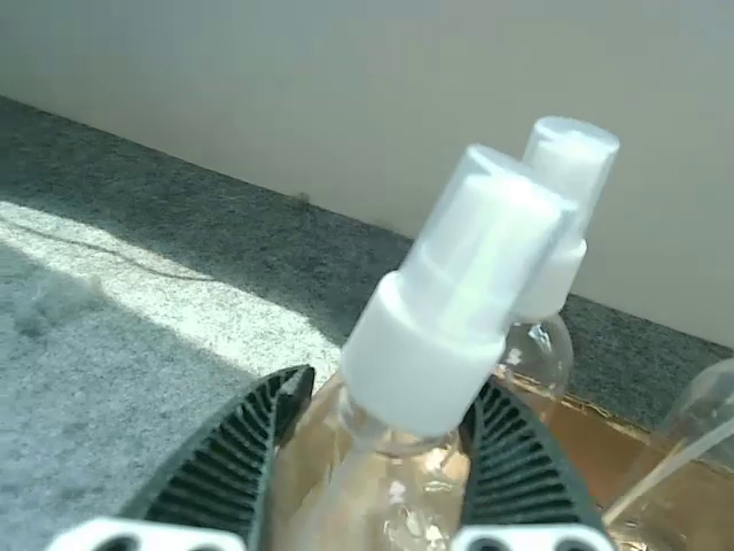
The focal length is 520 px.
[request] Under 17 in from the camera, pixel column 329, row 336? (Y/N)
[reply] Y
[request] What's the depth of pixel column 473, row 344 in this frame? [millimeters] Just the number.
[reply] 91
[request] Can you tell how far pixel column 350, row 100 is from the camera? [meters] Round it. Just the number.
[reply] 0.31
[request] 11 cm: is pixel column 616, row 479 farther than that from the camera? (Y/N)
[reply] Y
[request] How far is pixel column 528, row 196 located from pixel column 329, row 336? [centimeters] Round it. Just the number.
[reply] 18
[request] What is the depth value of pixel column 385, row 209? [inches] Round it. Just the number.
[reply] 13
